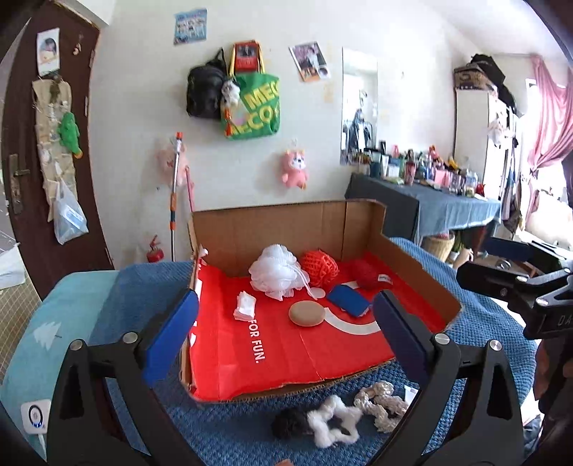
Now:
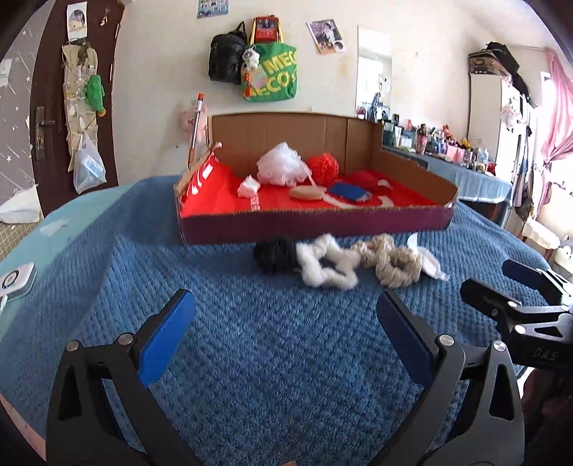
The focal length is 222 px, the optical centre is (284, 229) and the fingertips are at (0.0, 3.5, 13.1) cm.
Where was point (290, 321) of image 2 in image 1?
out of view
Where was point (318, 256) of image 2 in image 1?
[326, 419]
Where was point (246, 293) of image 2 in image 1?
[271, 457]
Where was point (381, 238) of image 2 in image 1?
[381, 386]
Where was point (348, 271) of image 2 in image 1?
[352, 429]
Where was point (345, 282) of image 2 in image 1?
[349, 440]
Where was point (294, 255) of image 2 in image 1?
[306, 425]
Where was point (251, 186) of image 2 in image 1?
[248, 311]
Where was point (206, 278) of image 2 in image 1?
[233, 444]
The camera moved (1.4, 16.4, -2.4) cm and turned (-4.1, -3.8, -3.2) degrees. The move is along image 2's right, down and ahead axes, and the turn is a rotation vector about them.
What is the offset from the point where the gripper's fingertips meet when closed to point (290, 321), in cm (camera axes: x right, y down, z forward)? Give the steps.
Match in image 1: out of view, so can't triangulate
Depth by eye: about 14.4 cm
Right of the camera: about 0.4 cm
Down from the camera: about 6.4 cm
From the fingertips = (right, down, depth) - fingertips = (0.4, 6.4, 14.4) - (0.0, 3.5, 13.1) = (0.4, 2.9, 1.3) cm
Between the fingers? no
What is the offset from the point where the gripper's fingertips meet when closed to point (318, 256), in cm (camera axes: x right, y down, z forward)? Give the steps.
Match in image 1: (326, 419)
Lens distortion: too large to triangulate
Depth by eye: about 20.0 cm
Right of the camera = (x - centre x) * depth / focal length = (318 - 284) * 20.0 / 222 = 3.1 cm
Down from the camera = (y - centre y) * depth / focal length = (256 - 229) * 20.0 / 222 = 2.4 cm
From the fingertips = (right, down, depth) - fingertips = (3.1, 2.4, 20.0) - (0.0, 3.5, 13.1) = (3.1, -1.1, 6.9) cm
Between the fingers? no
